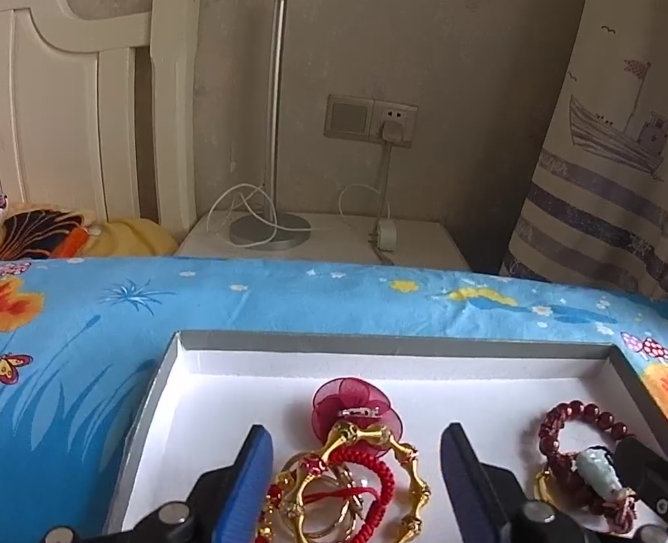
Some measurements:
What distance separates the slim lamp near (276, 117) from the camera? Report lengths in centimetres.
In camera coordinates, the slim lamp near (276, 117) has a depth of 68.9 cm.

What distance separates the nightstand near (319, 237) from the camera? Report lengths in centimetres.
In camera coordinates, the nightstand near (319, 237) has a depth of 75.1 cm.

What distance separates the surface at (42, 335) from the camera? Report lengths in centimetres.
In camera coordinates, the surface at (42, 335) has a depth of 23.8 cm.

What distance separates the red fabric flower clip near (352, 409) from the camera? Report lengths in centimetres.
In camera coordinates, the red fabric flower clip near (352, 409) has a depth of 18.6 cm.

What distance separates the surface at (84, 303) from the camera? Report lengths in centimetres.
In camera coordinates, the surface at (84, 303) has a depth of 27.0 cm.

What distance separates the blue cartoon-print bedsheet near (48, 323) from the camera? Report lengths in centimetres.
In camera coordinates, the blue cartoon-print bedsheet near (48, 323) has a depth of 24.9 cm.

